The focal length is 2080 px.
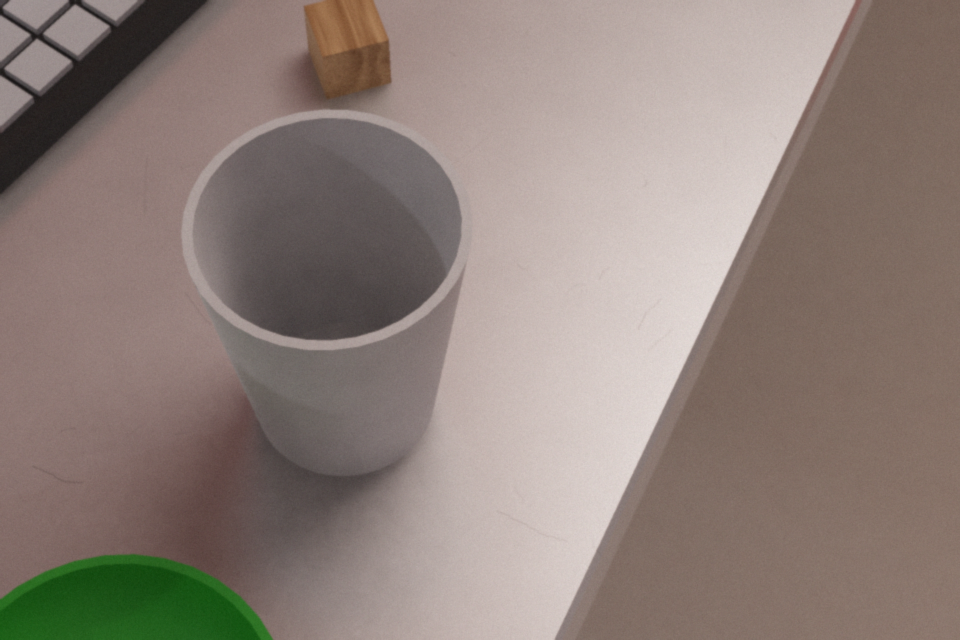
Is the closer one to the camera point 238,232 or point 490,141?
point 238,232

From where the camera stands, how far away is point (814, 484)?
168.7 cm

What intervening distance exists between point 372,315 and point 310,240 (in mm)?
40

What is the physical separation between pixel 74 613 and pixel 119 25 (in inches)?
8.58

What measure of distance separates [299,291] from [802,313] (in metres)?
1.175

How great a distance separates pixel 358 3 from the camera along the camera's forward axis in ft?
2.323

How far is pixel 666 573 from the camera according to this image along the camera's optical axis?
1.646 metres

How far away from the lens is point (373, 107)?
714mm

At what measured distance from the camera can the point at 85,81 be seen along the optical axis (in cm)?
70.2

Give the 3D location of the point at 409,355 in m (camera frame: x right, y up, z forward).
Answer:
(-0.019, -0.010, 0.574)

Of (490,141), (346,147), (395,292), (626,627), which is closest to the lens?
(346,147)

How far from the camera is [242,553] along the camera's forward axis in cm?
62.5

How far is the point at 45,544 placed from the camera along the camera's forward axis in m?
0.627

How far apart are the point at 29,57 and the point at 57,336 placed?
4.05 inches

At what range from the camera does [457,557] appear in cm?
62.5

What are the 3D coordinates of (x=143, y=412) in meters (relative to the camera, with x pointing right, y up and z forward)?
(-0.105, -0.029, 0.651)

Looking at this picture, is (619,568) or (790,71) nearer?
(790,71)
